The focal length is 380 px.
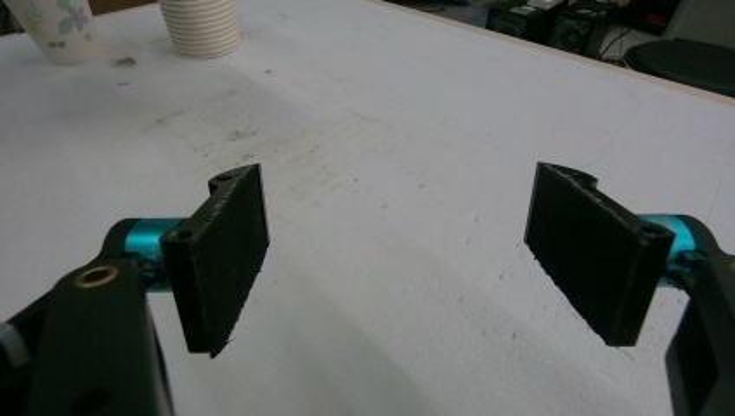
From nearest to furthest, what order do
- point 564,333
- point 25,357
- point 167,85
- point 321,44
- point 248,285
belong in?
point 25,357 → point 248,285 → point 564,333 → point 167,85 → point 321,44

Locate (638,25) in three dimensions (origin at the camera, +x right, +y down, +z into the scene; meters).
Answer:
(1.617, -1.085, 2.226)

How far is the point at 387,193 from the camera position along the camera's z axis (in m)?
0.244

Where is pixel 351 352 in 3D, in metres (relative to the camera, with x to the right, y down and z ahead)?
(-0.007, 0.065, 0.167)

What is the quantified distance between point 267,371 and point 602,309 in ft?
0.433

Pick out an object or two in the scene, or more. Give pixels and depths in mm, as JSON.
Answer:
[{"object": "printed cup", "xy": [59, 30], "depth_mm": 370}]

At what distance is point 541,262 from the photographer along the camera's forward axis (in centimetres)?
11.0

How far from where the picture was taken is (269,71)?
376mm

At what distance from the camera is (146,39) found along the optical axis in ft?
1.446

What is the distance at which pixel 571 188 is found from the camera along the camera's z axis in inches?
3.65

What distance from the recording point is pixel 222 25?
391mm

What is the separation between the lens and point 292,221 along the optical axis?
0.226 metres

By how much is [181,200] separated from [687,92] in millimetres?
441

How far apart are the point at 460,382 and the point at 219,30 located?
39.8 centimetres

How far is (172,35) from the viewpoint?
1.293 feet

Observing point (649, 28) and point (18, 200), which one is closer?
point (18, 200)

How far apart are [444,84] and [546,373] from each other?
272 mm

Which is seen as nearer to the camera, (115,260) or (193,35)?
(115,260)
